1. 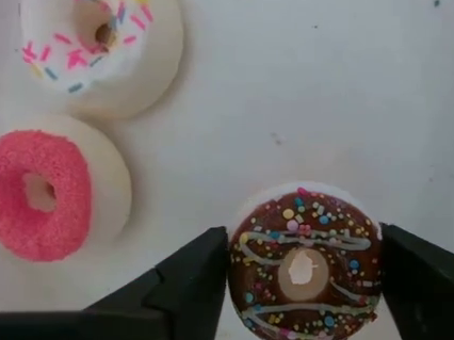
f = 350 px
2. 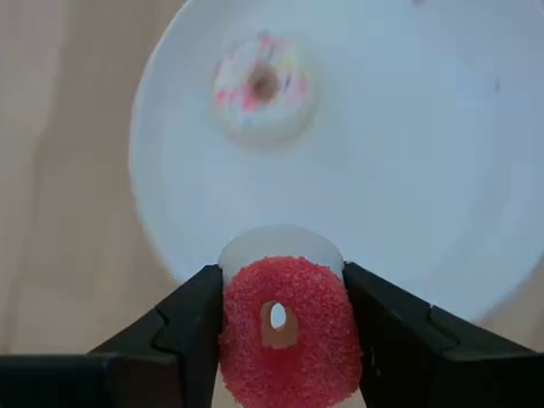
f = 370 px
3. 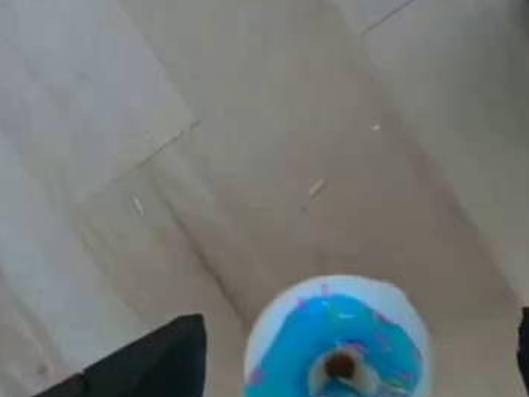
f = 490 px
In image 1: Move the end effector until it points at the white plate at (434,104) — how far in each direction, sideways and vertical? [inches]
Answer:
Move 1.6 inches right and 1.5 inches up to align with the white plate at (434,104).
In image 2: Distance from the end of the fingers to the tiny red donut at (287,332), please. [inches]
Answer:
1.1 inches in a straight line.
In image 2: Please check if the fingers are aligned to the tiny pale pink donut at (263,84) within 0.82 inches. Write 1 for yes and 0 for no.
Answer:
0
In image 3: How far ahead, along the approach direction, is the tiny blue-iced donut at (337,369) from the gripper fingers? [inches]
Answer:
That'd be 0.5 inches.
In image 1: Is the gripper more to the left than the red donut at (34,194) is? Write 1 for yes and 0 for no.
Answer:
0
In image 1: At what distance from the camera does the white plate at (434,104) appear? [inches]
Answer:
Roughly 4.2 inches from the viewpoint.
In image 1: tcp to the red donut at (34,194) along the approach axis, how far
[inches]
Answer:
Approximately 0.3 inches.
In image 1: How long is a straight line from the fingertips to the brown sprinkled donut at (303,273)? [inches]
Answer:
I'd put it at 0.7 inches.
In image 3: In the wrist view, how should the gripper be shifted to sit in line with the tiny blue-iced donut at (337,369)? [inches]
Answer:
I'd say 0.2 inches left and 0.8 inches down.
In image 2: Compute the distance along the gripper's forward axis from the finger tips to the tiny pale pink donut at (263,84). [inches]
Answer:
3.3 inches or so.
